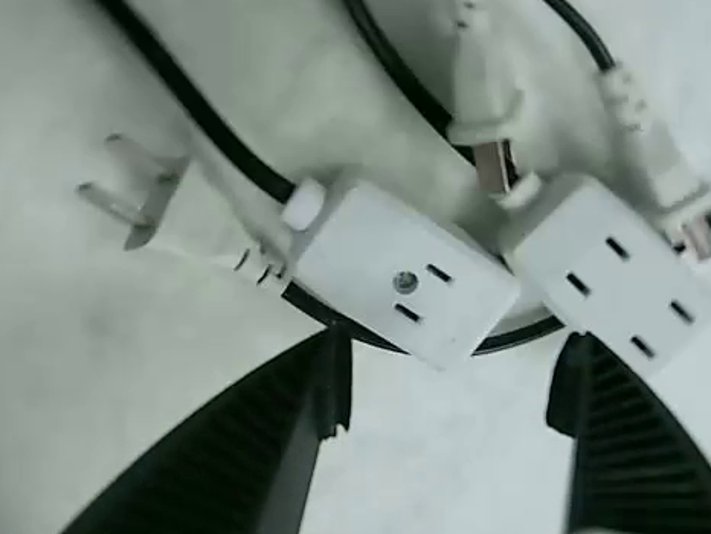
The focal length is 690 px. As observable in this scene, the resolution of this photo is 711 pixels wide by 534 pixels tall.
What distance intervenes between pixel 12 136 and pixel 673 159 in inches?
6.21

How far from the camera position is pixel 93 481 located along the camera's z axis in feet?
0.643

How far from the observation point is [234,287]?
18.0 centimetres

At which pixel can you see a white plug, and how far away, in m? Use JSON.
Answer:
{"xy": [489, 127], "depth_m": 0.152}

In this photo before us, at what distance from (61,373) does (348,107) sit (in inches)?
4.01

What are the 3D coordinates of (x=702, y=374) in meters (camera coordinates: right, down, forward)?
(0.098, 0.031, 0.196)

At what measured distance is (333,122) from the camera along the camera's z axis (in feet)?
0.546

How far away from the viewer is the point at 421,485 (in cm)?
20.4

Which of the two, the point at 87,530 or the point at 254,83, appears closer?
the point at 87,530

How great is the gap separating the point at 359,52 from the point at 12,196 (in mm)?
90

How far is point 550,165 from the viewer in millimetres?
174

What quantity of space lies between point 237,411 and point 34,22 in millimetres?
104

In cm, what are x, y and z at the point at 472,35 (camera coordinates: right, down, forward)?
(2.5, -4.9, 14.7)

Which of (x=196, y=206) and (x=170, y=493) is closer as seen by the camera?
(x=170, y=493)

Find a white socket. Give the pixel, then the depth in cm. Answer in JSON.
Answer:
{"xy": [400, 270], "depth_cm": 15.9}

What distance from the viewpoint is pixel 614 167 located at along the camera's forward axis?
0.175 meters

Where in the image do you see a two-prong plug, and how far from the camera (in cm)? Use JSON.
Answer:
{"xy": [189, 215], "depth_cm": 15.7}

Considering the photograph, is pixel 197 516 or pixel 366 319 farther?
pixel 366 319

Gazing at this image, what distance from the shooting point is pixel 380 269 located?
159mm

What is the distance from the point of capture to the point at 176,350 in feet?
0.606
